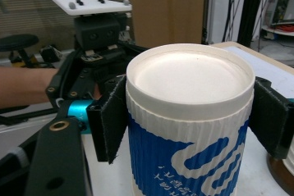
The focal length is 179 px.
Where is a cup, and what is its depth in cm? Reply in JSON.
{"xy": [190, 122], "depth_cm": 6.7}
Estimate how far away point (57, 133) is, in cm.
6.2
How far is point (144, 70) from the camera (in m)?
0.089
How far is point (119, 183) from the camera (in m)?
0.240
